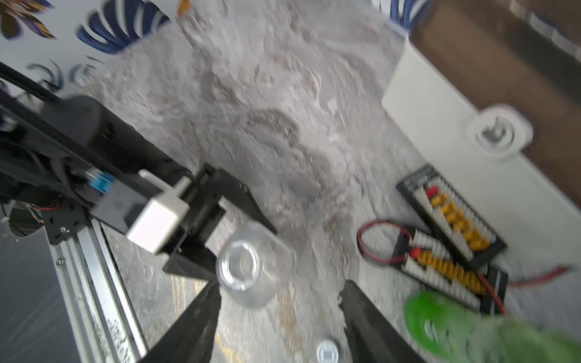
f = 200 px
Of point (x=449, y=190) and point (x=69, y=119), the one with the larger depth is point (x=449, y=190).
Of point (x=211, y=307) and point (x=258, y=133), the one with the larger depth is point (x=258, y=133).
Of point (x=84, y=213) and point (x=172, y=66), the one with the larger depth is point (x=172, y=66).
